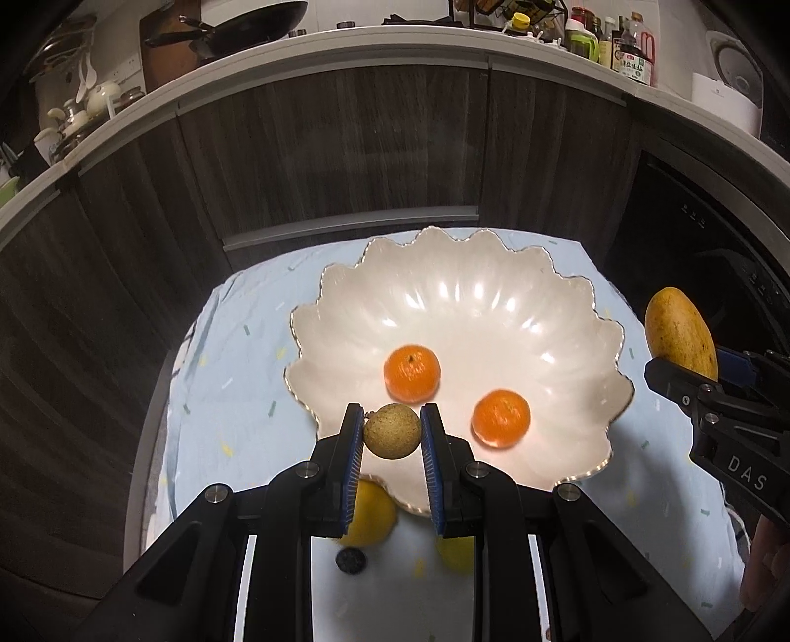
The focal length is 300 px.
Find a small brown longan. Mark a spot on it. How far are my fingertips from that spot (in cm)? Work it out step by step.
Where the fingertips would meet: pixel (391, 416), depth ≈ 13.1 cm
Small brown longan: pixel (393, 430), depth ≈ 10.4 cm
Ahead = object depth − fingertip depth = 10.4 − 13.1 = -2.7 cm
Right of the fingertips ≈ 0.1 cm
Down from the fingertips ≈ -0.2 cm
Total distance = √(ahead² + right² + down²) = √((-2.7)² + 0.1² + (-0.2)²) = 2.7 cm
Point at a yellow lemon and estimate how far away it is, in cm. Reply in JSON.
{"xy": [369, 509], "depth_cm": 16.2}
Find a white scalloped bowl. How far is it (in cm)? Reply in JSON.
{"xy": [493, 305], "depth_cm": 31.4}
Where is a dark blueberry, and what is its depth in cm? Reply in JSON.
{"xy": [350, 561], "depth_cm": 16.6}
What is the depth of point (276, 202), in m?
0.544
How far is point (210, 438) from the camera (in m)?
0.232
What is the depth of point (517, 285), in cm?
30.3
